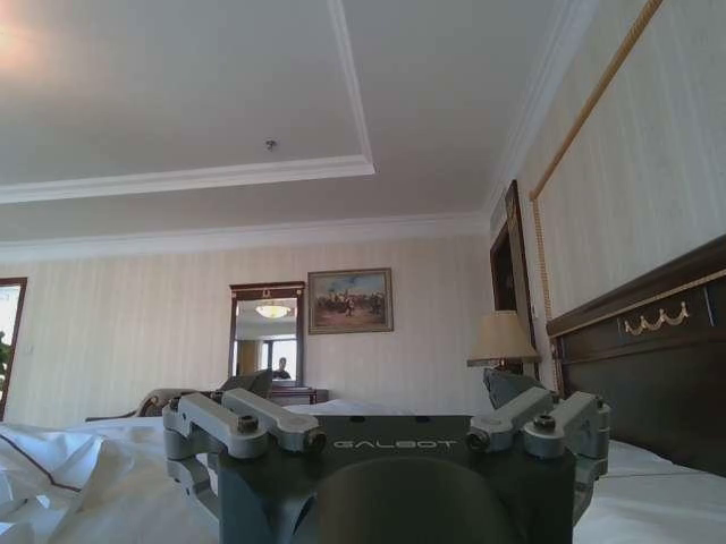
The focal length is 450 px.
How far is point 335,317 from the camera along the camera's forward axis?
165.79 inches

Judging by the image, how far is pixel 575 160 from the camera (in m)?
1.993

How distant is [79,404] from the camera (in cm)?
430.8

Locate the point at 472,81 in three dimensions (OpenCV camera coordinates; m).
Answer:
(0.636, -1.078, 2.454)

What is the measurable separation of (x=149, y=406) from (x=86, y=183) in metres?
1.925

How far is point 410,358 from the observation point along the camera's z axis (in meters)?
4.039

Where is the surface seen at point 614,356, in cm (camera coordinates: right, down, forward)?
(92.3, 29.4, 158.7)

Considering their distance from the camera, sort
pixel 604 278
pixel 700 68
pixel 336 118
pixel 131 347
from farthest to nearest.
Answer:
pixel 131 347, pixel 336 118, pixel 604 278, pixel 700 68

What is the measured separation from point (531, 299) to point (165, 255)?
141.39 inches

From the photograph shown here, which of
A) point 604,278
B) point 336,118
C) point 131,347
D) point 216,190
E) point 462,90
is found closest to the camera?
point 604,278

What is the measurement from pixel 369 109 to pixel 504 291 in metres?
2.099

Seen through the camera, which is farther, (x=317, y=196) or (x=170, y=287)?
(x=170, y=287)

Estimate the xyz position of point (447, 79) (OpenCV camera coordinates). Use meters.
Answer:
(0.494, -1.077, 2.438)

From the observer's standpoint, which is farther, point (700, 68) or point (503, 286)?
point (503, 286)

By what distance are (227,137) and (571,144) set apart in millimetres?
2242

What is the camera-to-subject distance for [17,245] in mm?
4826

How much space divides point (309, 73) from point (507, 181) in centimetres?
167.2

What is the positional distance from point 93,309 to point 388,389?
122.69 inches

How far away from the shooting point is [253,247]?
450.3 cm

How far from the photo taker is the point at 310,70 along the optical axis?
2513mm

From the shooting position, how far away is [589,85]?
179.6 centimetres

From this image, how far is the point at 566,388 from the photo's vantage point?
209.0 cm

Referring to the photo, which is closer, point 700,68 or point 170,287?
point 700,68
